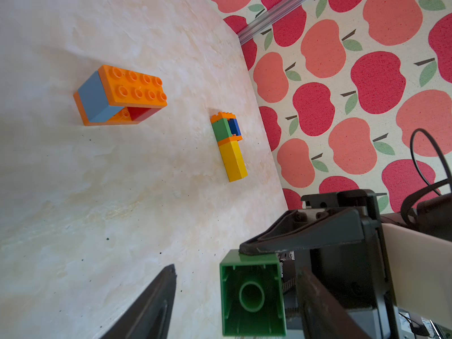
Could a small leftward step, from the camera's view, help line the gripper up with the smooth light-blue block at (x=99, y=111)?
yes
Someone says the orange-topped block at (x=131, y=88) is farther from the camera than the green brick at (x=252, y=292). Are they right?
yes
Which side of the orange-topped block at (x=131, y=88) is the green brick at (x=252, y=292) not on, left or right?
left
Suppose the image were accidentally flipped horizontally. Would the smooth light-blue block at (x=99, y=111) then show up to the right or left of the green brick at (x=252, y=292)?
right
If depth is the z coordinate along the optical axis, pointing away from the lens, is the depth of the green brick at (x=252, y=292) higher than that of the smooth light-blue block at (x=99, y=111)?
no
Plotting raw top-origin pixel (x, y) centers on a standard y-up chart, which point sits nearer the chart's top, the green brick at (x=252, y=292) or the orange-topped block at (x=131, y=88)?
the green brick
